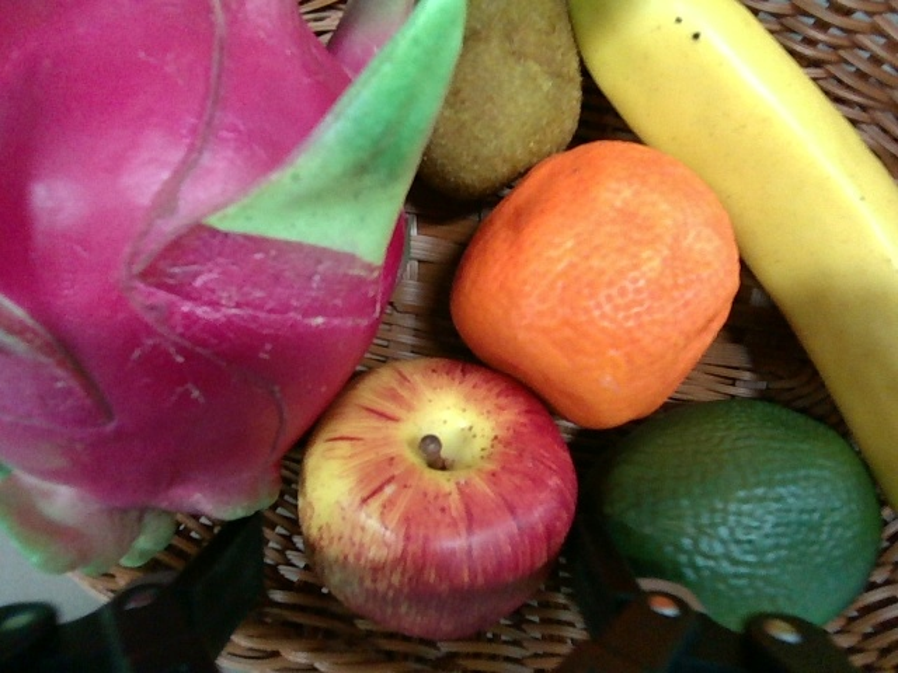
[request] Estimate the straight-line distance from the gripper tips to the apple. Give it in mm.
[reply] 51 millimeters from the fingertips.
[request] Estimate the straight-line distance from the gripper tips to the basket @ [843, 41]. Give it in mm.
[reply] 200 millimeters from the fingertips.
[request] Estimate the straight-line distance from the gripper tips to the banana. Give it in mm.
[reply] 150 millimeters from the fingertips.
